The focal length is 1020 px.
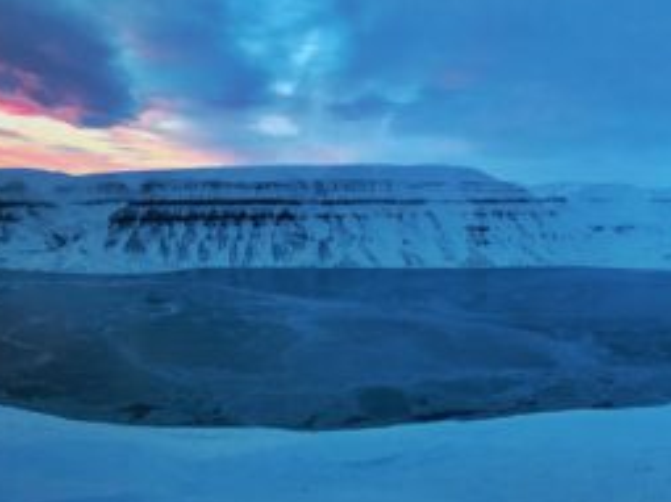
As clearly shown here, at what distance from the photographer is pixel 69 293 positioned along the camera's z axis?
4960cm

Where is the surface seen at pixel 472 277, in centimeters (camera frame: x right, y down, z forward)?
(872, 176, 7597)

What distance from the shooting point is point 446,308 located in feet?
160

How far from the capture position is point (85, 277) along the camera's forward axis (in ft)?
206

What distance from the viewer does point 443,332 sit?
38355 millimetres

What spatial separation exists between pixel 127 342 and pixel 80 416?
1280 centimetres

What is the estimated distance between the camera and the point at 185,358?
92.8 feet

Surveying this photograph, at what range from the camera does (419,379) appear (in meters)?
26.3

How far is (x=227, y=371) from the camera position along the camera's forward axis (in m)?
26.1

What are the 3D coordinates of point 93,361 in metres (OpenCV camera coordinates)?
(-6.29, 3.01, 26.81)

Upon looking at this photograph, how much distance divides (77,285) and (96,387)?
34.1 metres

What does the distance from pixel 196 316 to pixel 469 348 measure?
449 inches

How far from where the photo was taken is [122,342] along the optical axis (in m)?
31.1

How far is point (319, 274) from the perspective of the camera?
75.1m

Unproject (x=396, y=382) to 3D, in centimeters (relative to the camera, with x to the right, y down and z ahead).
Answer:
(127, 309, 2568)

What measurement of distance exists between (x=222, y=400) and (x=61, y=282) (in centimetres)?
3772

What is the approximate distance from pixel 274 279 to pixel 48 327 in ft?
109
